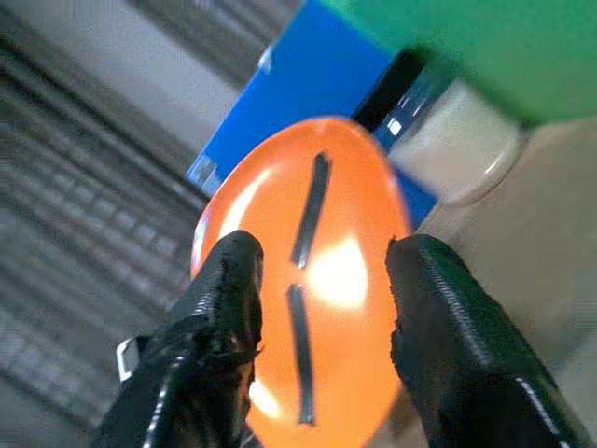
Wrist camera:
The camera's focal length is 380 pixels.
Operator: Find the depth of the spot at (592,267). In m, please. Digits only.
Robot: 0.224
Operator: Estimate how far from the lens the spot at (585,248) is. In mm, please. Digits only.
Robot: 237
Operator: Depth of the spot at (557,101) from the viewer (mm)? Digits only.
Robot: 329
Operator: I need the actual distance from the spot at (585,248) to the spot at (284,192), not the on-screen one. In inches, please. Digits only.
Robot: 8.1
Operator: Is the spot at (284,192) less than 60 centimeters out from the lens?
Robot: yes
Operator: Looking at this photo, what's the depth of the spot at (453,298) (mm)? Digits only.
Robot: 70
